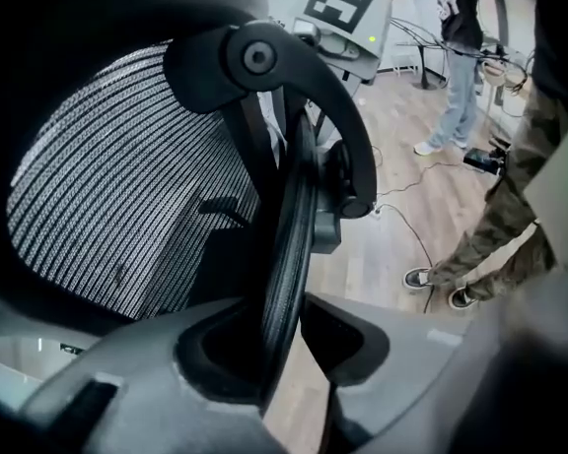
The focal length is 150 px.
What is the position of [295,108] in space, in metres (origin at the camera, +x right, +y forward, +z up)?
(0.015, 0.156, 0.148)

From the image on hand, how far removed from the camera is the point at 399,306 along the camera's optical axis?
2.115 ft

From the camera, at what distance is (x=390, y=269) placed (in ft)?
2.47

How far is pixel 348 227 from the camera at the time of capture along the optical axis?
96.4 centimetres

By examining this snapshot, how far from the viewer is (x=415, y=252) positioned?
71.6cm

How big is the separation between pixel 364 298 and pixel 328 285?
0.22m

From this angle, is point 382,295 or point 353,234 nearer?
point 382,295

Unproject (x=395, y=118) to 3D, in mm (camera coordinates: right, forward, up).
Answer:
(1216, 1164, 1155)

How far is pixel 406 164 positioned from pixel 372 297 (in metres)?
1.03

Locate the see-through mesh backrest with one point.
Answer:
(130, 189)

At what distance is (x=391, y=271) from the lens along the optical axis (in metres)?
0.74

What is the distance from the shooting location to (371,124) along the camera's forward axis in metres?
1.26

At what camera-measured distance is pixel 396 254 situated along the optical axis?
765mm

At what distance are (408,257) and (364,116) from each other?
1593 mm

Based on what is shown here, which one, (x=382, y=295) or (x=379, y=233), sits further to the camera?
(x=379, y=233)

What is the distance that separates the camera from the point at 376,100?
140.1 centimetres

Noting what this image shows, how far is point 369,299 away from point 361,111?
6.505 ft
